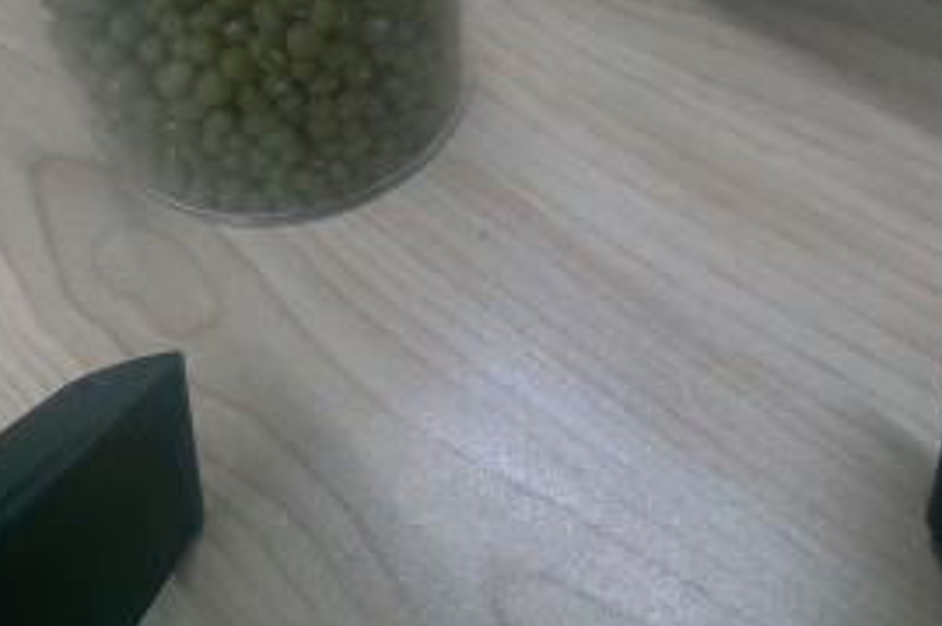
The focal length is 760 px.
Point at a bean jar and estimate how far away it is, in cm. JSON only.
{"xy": [257, 22], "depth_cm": 8.9}
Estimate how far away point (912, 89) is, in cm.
12.5
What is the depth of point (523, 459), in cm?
9.8
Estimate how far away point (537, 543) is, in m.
0.093
